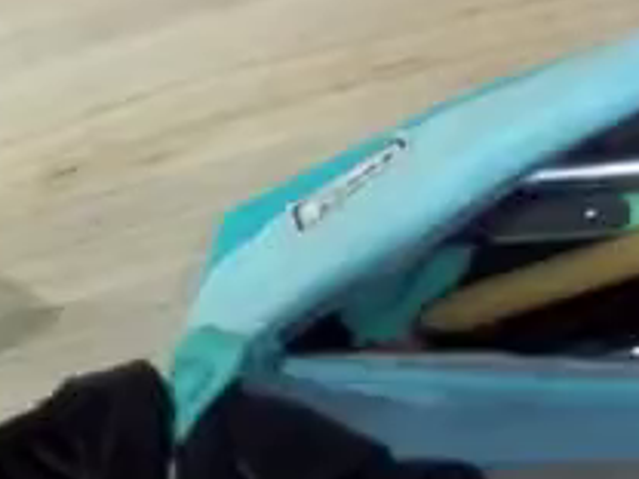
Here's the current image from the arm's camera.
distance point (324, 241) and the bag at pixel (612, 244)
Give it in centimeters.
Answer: About 7.6 centimeters.
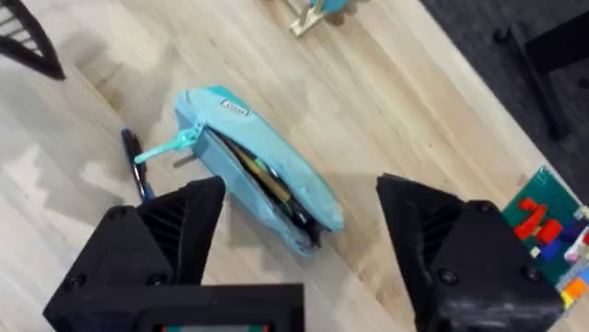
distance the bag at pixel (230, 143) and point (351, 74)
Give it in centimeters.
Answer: About 20.2 centimeters.
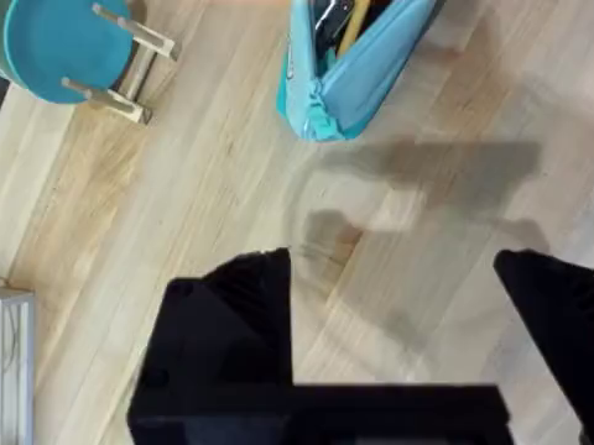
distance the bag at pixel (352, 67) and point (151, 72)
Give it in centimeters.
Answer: About 23.0 centimeters.
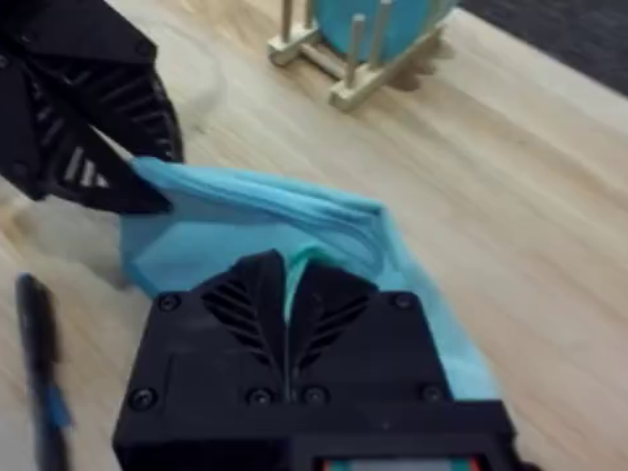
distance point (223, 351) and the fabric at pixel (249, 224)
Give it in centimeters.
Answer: About 10.3 centimeters.
